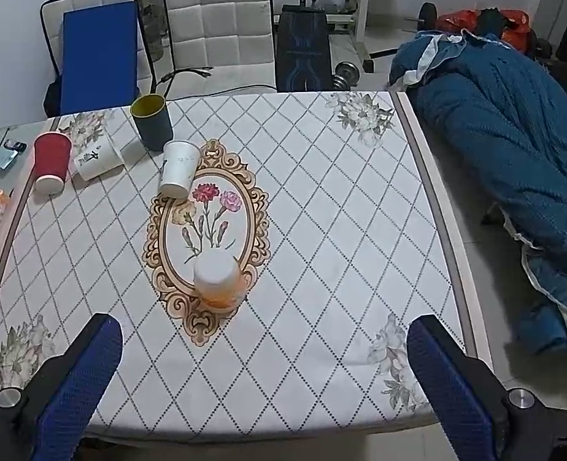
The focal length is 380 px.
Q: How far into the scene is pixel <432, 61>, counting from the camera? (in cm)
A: 153.0 centimetres
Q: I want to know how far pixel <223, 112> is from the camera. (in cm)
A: 80.1 centimetres
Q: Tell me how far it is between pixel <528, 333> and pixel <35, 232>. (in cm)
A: 152.2 centimetres
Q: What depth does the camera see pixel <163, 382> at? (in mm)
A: 514 millimetres
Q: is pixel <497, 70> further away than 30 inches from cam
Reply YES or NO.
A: YES
